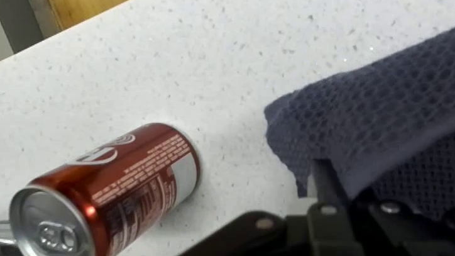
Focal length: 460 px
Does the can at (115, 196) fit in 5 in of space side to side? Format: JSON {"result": true}
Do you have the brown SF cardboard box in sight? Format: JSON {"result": false}
